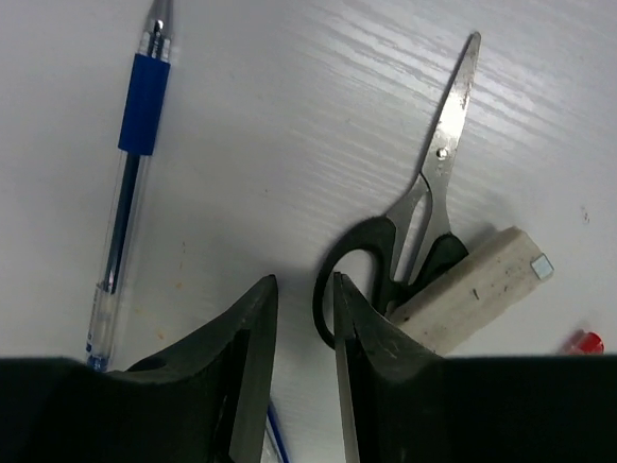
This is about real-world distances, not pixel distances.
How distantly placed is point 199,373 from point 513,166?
12.6cm

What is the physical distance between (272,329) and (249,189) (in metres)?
0.047

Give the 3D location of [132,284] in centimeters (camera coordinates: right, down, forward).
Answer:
(-6.1, 1.8, 14.7)

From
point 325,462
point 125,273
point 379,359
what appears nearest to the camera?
point 379,359

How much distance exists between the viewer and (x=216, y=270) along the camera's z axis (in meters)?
0.148

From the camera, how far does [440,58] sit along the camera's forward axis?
133 millimetres

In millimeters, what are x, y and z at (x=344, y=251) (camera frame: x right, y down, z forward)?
(13, 7, 147)

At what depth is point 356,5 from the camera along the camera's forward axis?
5.03 inches

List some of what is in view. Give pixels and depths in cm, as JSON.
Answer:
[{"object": "scissors", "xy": [422, 195], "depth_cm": 14.5}]

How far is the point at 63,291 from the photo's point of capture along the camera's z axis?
0.483ft

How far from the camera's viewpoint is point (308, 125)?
137 mm

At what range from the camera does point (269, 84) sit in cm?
13.3

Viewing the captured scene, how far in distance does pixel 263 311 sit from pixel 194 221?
4.6cm

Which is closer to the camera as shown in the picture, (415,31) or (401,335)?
(401,335)

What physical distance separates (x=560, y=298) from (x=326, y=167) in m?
0.105

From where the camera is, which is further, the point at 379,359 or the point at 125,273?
the point at 125,273

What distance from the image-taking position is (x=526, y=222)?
0.150 m

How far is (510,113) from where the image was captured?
139 millimetres
